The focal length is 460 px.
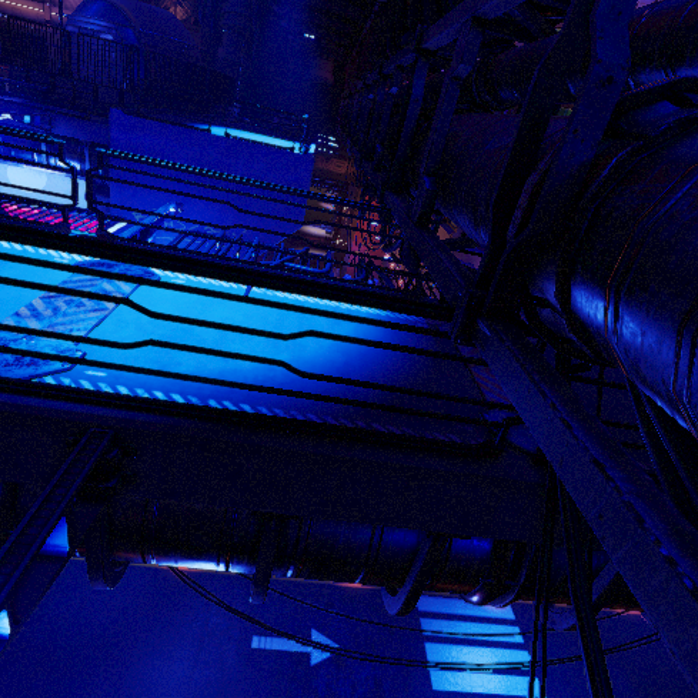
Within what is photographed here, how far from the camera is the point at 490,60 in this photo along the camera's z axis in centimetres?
636

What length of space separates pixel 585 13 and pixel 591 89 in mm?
604

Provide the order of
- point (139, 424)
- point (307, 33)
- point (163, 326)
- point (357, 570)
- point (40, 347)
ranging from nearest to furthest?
point (139, 424) → point (40, 347) → point (357, 570) → point (163, 326) → point (307, 33)

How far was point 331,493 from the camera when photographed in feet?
12.2

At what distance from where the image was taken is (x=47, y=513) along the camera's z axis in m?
2.68

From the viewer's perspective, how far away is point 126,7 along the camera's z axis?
2273 centimetres

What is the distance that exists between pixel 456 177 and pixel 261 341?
2752 millimetres

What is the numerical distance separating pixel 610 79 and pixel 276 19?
4644 cm

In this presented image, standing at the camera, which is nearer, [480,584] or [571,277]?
[571,277]

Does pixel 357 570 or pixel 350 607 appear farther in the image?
pixel 350 607

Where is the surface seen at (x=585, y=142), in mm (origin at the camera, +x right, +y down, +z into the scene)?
(1166, -1021, 2212)

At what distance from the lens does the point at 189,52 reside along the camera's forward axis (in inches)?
975

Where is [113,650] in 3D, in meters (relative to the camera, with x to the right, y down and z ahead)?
(-6.91, 8.81, 13.74)

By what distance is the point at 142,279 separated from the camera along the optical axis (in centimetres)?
307

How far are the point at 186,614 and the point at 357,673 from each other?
18.8ft

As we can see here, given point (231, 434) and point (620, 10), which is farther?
point (231, 434)

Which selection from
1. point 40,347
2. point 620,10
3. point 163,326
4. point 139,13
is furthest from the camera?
point 139,13

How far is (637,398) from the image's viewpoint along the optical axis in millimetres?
3141

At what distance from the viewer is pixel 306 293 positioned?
312 cm

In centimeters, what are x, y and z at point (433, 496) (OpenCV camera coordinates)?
(69, 120, 379)

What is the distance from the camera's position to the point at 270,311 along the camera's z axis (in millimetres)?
5975

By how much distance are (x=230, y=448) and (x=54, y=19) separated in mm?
43399

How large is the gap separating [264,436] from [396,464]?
3.46 ft
